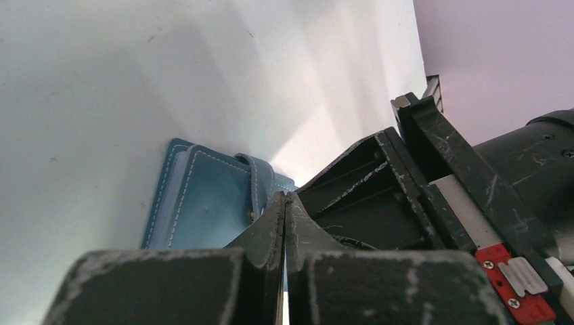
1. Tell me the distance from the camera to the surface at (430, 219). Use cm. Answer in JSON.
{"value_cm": 10}
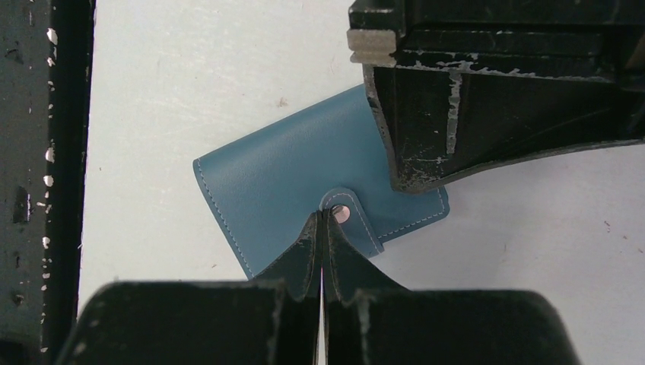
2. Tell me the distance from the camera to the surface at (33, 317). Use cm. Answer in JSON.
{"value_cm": 18}
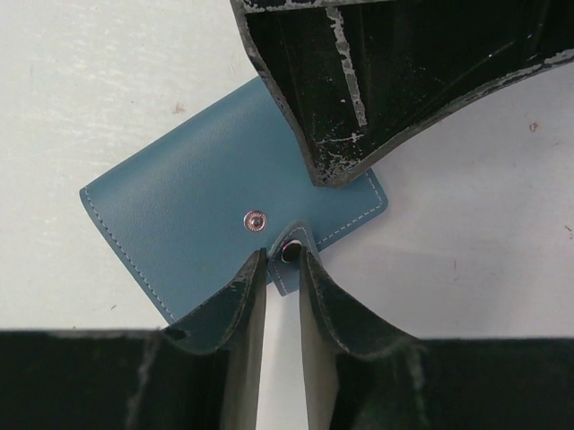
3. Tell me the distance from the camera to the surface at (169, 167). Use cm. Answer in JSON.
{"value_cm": 15}
